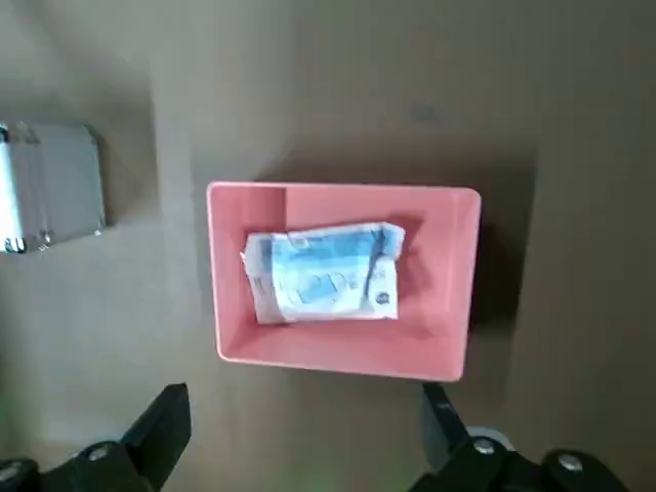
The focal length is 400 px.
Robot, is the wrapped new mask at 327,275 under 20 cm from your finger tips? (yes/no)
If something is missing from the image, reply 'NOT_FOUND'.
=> no
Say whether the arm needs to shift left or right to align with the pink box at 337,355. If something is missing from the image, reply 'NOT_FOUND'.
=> right
